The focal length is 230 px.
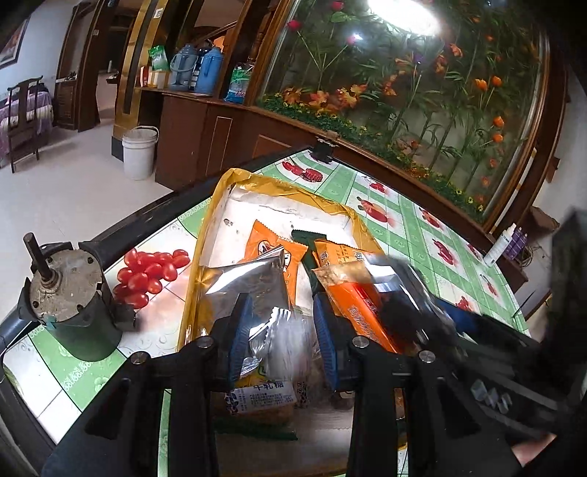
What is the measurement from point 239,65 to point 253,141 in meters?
0.554

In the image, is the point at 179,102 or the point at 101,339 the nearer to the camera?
the point at 101,339

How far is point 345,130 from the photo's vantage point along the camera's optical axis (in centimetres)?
119.9

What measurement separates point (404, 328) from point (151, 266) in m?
0.198

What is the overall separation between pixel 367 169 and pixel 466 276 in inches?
37.52

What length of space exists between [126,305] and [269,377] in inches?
4.01

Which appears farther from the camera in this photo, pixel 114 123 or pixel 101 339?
pixel 114 123

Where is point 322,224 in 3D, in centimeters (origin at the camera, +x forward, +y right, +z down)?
(31.5, 5.6, -2.3)

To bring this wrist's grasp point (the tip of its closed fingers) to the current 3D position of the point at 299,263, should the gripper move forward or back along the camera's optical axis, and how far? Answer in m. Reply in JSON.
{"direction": "forward", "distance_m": 0.107}

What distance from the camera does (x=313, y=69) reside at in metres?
1.063

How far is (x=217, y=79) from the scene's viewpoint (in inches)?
46.45

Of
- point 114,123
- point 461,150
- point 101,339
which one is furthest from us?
point 114,123

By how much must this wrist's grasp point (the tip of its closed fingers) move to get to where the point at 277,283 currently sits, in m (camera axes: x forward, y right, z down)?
(0.014, -0.003, -0.008)

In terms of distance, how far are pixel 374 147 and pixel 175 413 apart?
142.8cm

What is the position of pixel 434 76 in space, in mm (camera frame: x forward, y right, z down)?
(820, 880, -955)

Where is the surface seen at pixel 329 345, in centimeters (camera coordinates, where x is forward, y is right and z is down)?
(7.8, 1.8, 4.0)

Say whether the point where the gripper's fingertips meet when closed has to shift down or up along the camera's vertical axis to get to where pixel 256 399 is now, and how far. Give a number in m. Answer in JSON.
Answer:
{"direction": "down", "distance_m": 0.043}

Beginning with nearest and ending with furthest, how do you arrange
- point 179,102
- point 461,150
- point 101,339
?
point 101,339 < point 461,150 < point 179,102

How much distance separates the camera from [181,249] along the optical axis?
200 millimetres

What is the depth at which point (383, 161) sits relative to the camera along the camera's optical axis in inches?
45.32

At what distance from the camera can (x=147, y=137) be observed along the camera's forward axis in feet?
4.604

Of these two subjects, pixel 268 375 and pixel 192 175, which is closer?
pixel 268 375

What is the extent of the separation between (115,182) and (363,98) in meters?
1.857

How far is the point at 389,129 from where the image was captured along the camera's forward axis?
3.669ft

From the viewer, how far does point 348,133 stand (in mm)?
1201

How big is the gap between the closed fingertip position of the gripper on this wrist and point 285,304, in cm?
0.4

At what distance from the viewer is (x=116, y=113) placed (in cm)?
144.5
